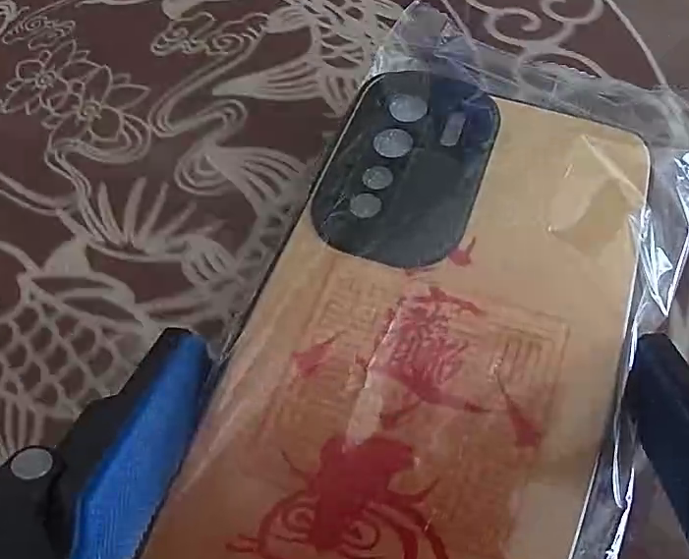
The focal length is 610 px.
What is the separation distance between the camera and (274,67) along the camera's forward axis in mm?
168

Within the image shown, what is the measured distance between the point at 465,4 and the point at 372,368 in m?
0.128

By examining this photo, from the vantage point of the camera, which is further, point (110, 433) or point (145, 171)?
point (145, 171)

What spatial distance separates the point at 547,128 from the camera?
0.411ft

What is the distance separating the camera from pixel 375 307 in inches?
4.36

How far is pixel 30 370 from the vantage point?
0.131 meters

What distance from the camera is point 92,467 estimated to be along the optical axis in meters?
0.074

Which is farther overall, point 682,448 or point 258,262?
point 258,262

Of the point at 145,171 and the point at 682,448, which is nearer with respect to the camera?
the point at 682,448

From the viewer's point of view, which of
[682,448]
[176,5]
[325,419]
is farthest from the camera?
[176,5]

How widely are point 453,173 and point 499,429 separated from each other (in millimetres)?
53

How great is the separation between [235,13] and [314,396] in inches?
5.31

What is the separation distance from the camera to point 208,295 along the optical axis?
0.137m

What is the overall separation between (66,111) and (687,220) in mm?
177

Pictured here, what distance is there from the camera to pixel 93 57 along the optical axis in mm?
178

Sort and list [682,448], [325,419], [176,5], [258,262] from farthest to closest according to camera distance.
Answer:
[176,5]
[258,262]
[325,419]
[682,448]

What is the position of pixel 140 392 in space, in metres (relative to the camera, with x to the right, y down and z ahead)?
(-0.032, 0.018, 0.089)

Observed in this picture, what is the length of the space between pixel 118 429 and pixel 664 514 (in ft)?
0.336

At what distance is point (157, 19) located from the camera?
0.602 feet

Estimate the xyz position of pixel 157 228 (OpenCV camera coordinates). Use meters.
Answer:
(-0.047, -0.012, 0.146)

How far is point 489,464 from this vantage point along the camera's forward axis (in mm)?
95

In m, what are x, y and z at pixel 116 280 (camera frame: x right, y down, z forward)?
(-0.055, 0.002, 0.140)

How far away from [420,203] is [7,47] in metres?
0.169
